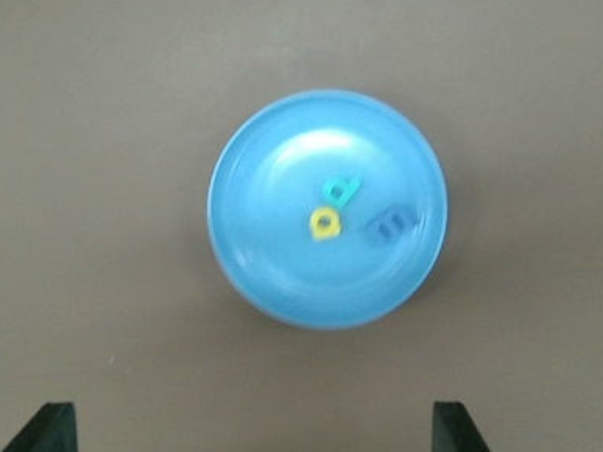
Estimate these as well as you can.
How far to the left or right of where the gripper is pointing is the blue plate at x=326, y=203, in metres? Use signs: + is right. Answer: 0.037
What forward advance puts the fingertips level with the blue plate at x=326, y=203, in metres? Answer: 0.353
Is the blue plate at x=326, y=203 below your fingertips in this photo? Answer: no
